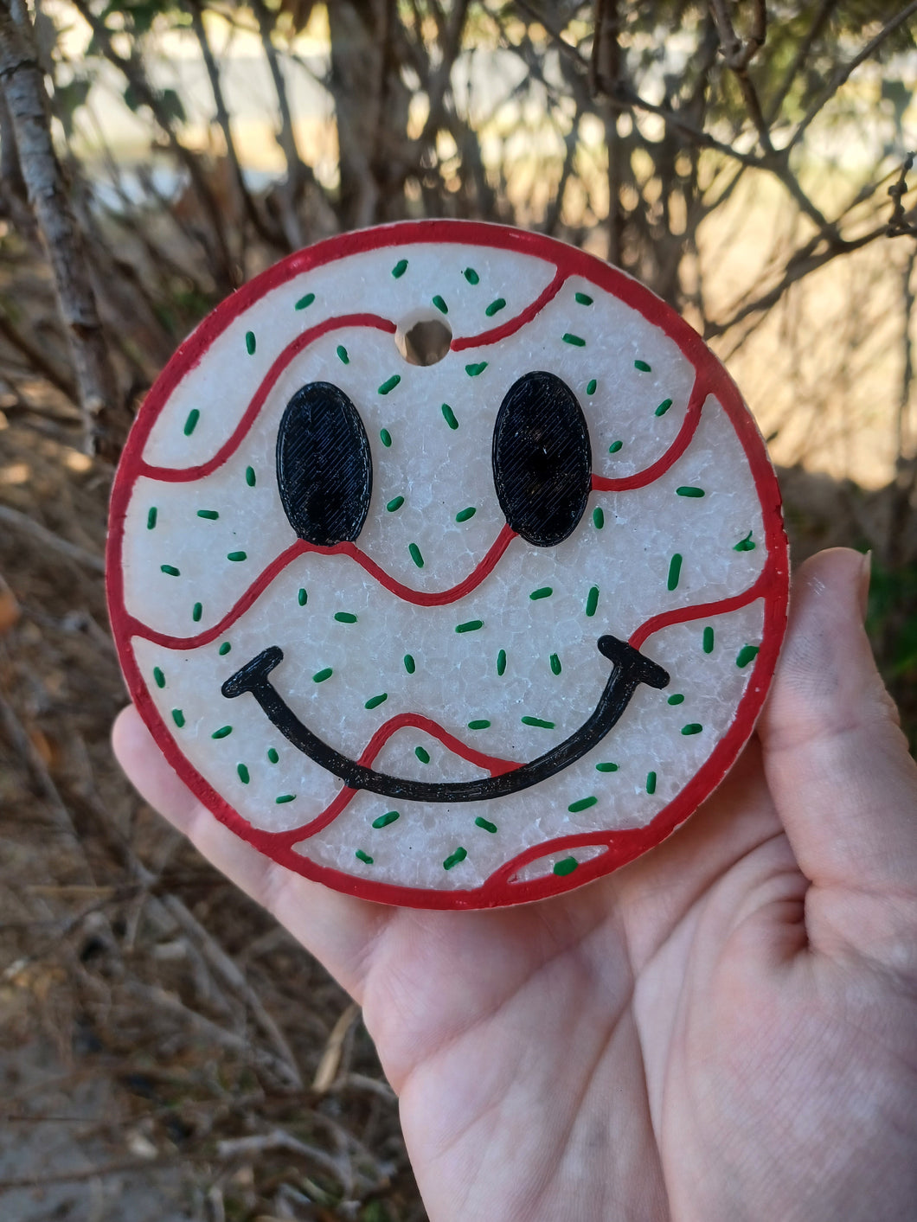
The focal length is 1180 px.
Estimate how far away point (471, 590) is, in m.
0.16
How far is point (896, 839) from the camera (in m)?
0.15
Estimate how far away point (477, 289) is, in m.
0.16
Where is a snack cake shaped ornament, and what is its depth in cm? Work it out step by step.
Pixel: (445, 564)
Endpoints: (284, 260), (606, 872)
Apparent span = √((606 - 284)² + (872 - 260)²) = 692 px
Physical span ≈ 9.4 cm
Depth = focal length × physical span / apparent span = 1180 × 9.4 / 692 = 16.0 cm
